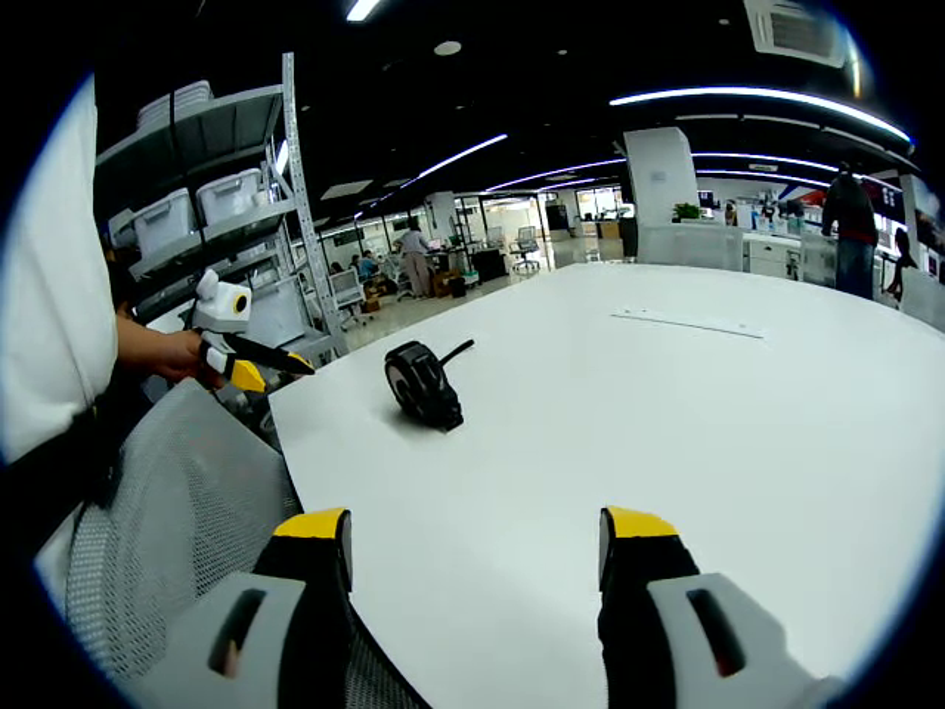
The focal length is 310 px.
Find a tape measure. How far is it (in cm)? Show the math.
Location: (424, 381)
Endpoints: (428, 349), (428, 426)
Span in pixels = 426 − 349 = 77 px
True span ≈ 8.5 cm
Depth = focal length × true span / span in pixels = 310 × 8.5 / 77 = 34.2 cm
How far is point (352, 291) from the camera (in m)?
3.869
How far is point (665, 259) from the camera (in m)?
0.968
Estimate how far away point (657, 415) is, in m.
0.270
